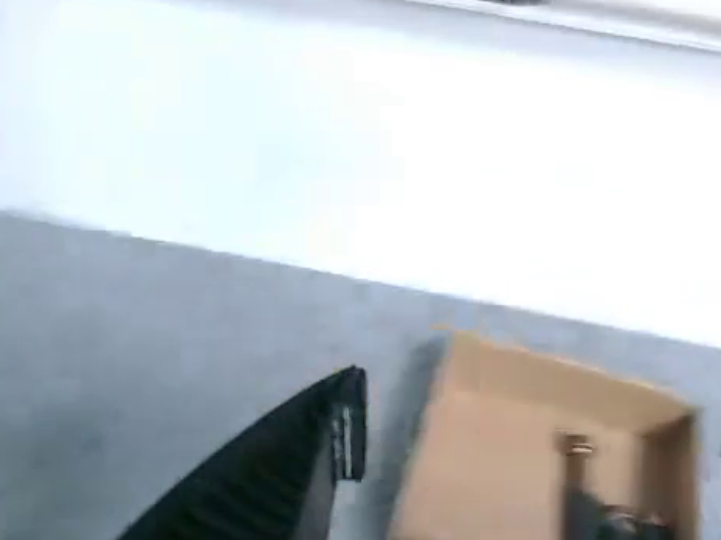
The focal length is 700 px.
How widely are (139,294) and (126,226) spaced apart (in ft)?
0.26

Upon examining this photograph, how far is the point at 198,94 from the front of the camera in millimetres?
477

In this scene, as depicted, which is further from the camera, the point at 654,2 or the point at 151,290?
the point at 151,290

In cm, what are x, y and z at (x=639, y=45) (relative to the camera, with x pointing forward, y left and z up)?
(37.8, -15.5, 12.5)

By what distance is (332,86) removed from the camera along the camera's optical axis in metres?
0.45

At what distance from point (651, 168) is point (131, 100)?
13.75 inches

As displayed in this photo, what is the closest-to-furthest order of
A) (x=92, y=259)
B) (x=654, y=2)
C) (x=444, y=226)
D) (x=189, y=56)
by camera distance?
1. (x=654, y=2)
2. (x=189, y=56)
3. (x=444, y=226)
4. (x=92, y=259)

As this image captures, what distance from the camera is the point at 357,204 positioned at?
512 mm

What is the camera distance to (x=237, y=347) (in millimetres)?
500

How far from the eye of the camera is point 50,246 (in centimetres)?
56.7

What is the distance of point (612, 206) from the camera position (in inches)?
17.89

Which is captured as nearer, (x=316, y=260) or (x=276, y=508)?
(x=276, y=508)

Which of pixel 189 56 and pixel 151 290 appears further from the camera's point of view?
pixel 151 290

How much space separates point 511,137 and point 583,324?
167 mm

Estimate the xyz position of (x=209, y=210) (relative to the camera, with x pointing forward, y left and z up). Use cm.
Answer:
(55.4, 11.6, 4.6)

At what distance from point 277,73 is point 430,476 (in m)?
0.27

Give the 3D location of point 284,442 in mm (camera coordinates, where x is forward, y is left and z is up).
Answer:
(106, 11, -26)

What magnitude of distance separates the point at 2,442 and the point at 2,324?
98mm

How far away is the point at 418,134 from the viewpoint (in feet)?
1.49

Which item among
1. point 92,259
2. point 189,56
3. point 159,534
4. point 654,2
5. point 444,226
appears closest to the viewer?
point 159,534

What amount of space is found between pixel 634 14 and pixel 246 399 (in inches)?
12.89

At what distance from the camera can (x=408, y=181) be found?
0.48m

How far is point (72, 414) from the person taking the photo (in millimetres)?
463
